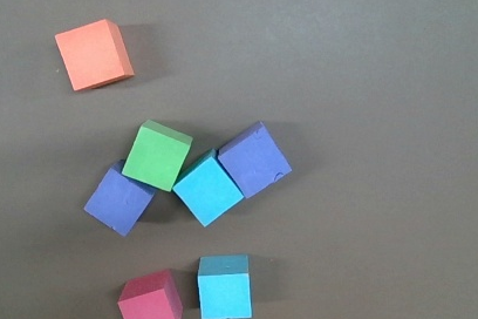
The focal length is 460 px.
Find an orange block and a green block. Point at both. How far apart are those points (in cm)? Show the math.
Orange block: pixel (94, 53), depth ≈ 48.6 cm
Green block: pixel (159, 151), depth ≈ 50.8 cm
Difference in the image plane ≈ 12.5 cm
Depth difference = 50.8 − 48.6 = 2.2 cm
Total distance = √(difference in the image plane² + depth difference²) = √(12.5² + 2.2²) = 12.7 cm
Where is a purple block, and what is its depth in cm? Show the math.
Position in the image: (253, 158)
Edges: (237, 136), (269, 184)
Apparent span = √((269 − 237)² + (184 − 136)²) = 58 px
Actual span ≈ 6.5 cm
Depth = focal length × actual span ÷ apparent span = 460 × 6.5 ÷ 58 = 51.6 cm
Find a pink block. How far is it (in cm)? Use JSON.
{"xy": [151, 307], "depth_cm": 54.9}
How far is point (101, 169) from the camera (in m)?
0.574
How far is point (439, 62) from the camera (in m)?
0.538
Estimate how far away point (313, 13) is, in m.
0.530
